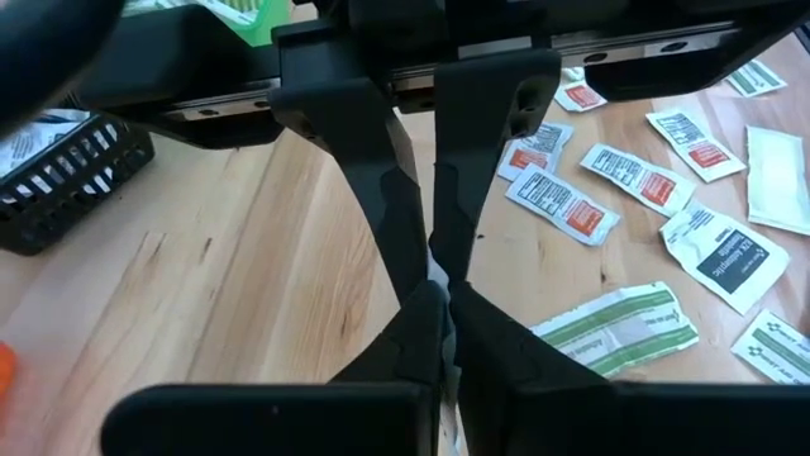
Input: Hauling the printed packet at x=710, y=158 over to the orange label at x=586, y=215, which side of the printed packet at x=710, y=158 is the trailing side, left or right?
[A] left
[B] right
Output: [B] right
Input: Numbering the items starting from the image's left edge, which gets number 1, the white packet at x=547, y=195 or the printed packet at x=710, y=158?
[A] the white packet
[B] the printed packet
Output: [A] the white packet
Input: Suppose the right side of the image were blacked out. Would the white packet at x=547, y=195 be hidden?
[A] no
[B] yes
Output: [B] yes
